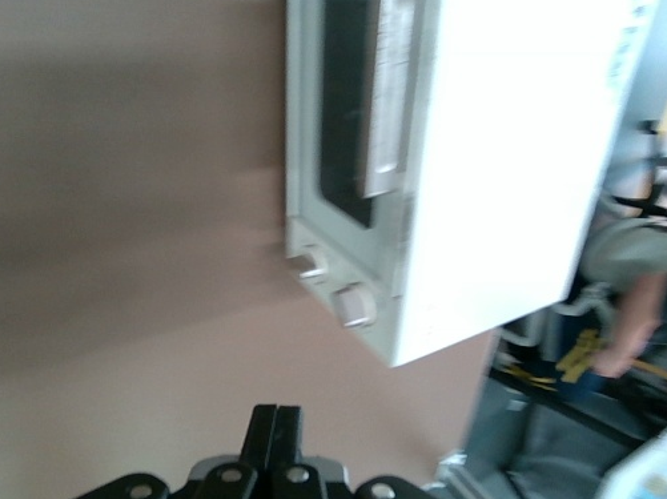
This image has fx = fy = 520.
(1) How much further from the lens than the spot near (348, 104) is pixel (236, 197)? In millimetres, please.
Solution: 107
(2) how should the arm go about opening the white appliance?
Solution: Grip the long front handle and pull gently.
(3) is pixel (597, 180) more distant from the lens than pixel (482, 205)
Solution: yep
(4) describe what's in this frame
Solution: A blurry, tilted view of a white toaster-oven-like appliance with two knobs and a handle on a beige-brown surface, with a black gripper at the bottom and part of a person and some clutter at the right.
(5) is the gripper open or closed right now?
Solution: The gripper looks closed, with its black fingers together at the bottom edge.
